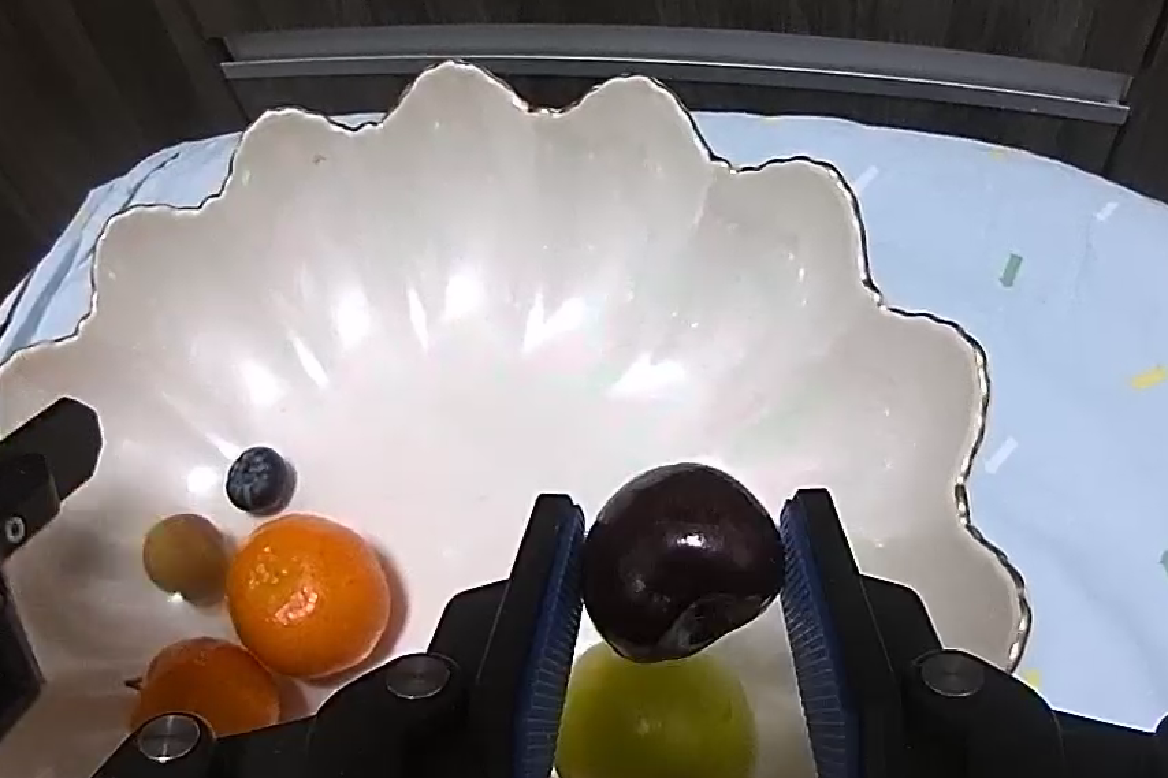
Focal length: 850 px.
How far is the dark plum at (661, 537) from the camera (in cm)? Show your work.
Real span ≈ 2.5 cm
Edge pixels: (629, 482), (721, 637)
Span in the image = √((721 - 629)² + (637 - 482)²) = 180 px
Depth = focal length × real span / span in the image = 850 × 2.5 / 180 = 11.8 cm
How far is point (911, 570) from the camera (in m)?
0.185
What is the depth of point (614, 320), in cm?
25.9
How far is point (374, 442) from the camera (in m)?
0.254
